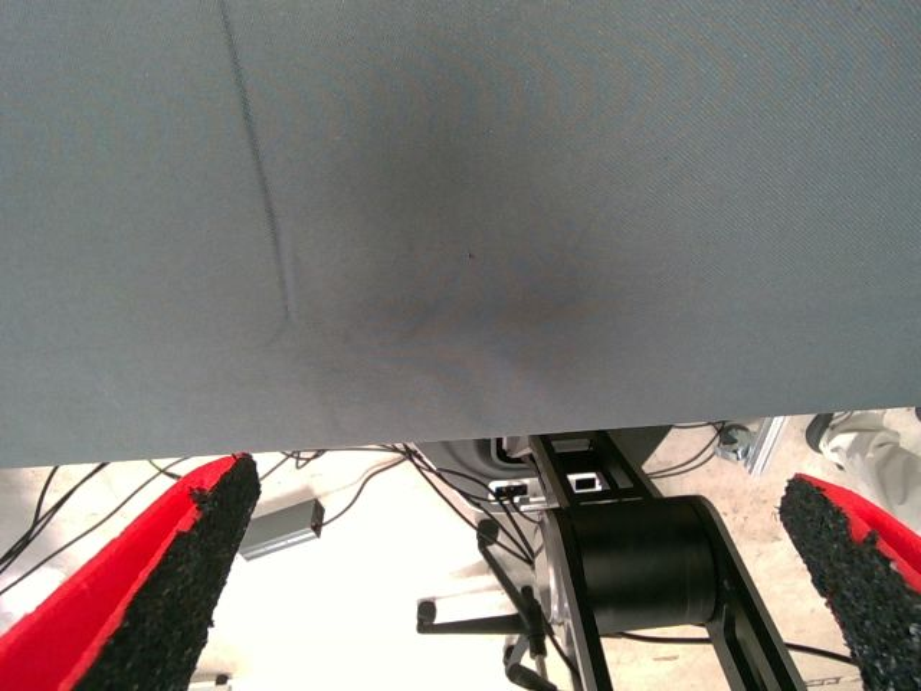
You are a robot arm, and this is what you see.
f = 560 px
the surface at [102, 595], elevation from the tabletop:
15 centimeters
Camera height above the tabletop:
19 centimeters
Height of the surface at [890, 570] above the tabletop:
15 centimeters
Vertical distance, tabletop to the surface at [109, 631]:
15 centimeters
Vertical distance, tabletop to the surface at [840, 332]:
0 centimeters
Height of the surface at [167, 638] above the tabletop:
15 centimeters
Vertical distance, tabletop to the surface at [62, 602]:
15 centimeters
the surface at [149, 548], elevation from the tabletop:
14 centimeters
